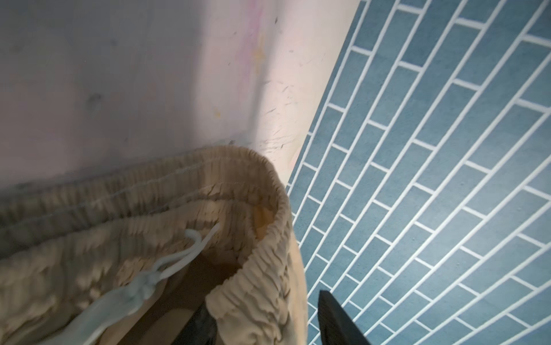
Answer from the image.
The white drawstring at pixel (94,318) sits 0.08 meters from the camera.
The side of the gripper that the white drawstring at pixel (94,318) is on is the left.
For a straight-on approach to the beige cloth at pixel (83,234), shift the end effector 0.08 meters left and 0.03 meters up.
From the lens, the beige cloth at pixel (83,234) is about 0.08 meters away.
